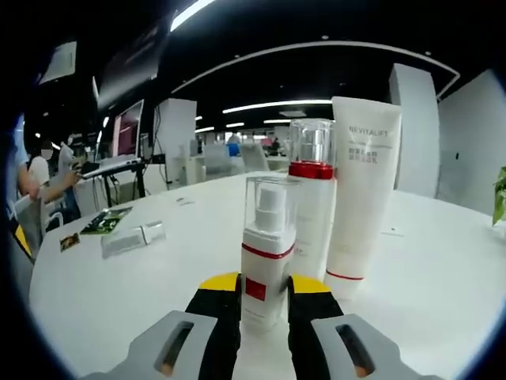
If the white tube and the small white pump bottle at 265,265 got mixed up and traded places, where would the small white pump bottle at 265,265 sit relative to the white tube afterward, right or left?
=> right
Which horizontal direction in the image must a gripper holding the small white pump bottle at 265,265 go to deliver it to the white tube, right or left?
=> right
